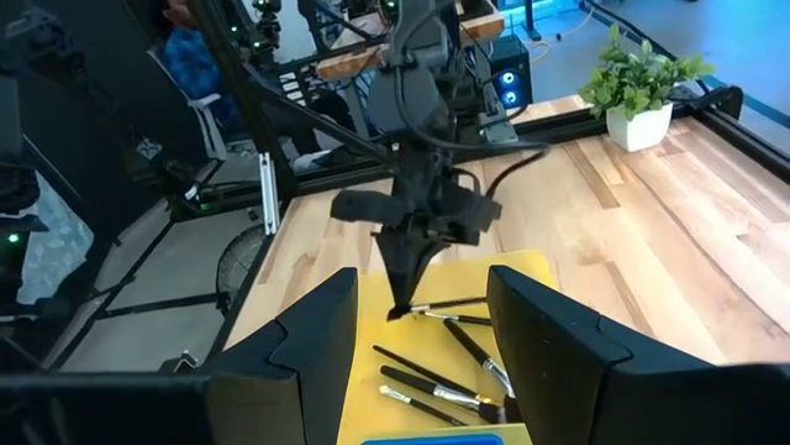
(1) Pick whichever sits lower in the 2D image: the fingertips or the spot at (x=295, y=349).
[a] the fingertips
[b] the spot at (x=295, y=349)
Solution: b
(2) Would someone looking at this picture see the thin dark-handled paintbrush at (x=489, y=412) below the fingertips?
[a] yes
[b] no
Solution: a
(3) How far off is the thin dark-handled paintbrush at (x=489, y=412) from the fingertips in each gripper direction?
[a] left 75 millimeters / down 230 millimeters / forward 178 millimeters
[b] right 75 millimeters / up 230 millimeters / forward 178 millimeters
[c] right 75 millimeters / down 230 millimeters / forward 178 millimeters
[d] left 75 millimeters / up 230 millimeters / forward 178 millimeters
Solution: c
